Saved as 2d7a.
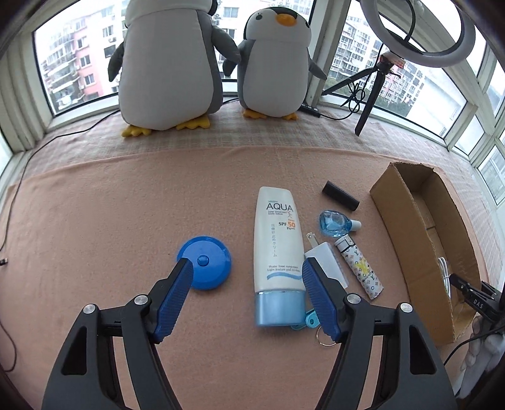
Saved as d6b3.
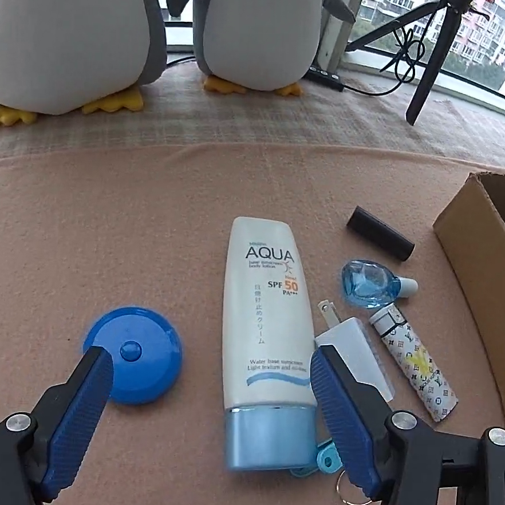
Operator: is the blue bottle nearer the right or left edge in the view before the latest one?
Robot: right
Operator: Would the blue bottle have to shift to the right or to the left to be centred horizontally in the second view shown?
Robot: left
